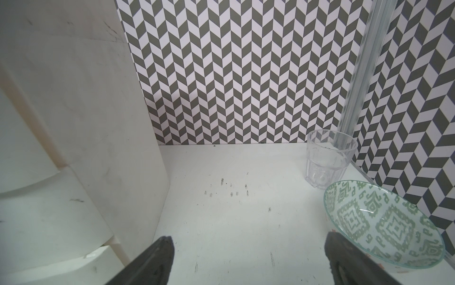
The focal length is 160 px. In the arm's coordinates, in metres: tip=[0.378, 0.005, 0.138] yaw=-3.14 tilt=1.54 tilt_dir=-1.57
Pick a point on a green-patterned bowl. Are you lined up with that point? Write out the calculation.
Green-patterned bowl: at (383, 224)
Where the gripper would land if lowered vertically: below the picture
Offset right in the picture ~ 0.200 m
Offset up in the picture ~ 0.092 m
Picture right, in the arm's axes = (cos(yaw), sin(yaw)) = (cos(-3.14), sin(-3.14)) = (-1.000, -0.002)
Picture up, in the arm's axes = (-sin(yaw), cos(yaw)) = (0.002, -1.000)
Move = offset right * picture right + offset up * picture up = 0.200 * (-1.000, -0.002) + 0.092 * (0.002, -1.000) = (-0.200, -0.092) m
Target = tip + move = (0.378, 0.005) + (-0.200, -0.092) = (0.178, -0.087) m
Length of the move = sqrt((-0.200)**2 + (-0.092)**2) = 0.220 m
Lined up (within 0.02 m)? 0.220 >= 0.02, so no
